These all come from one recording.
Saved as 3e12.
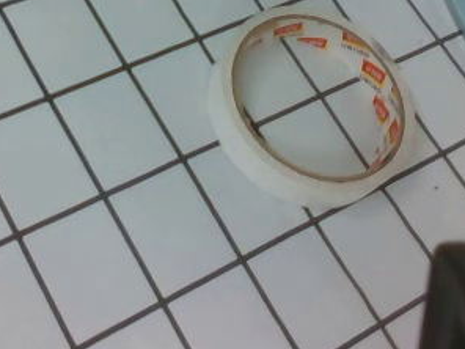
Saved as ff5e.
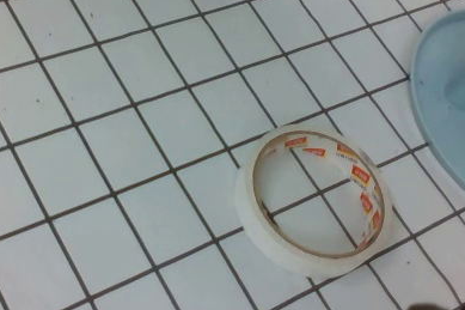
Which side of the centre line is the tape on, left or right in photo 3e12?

right

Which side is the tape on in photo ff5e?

right

